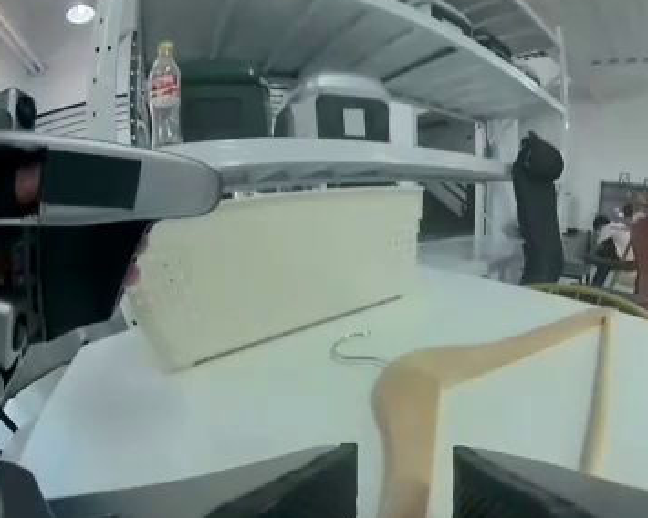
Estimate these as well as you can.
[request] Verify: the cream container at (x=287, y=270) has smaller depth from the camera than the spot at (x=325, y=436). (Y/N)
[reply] N
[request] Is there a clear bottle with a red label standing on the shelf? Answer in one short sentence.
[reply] Yes, a clear bottle with a red label stands on the shelf.
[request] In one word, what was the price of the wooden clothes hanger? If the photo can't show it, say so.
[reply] Unknown
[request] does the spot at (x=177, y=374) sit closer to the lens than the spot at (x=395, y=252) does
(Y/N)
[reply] Y
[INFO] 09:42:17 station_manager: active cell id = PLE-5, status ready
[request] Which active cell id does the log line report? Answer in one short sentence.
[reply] The active cell id is PLE-5.
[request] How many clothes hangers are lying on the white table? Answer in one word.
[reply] One
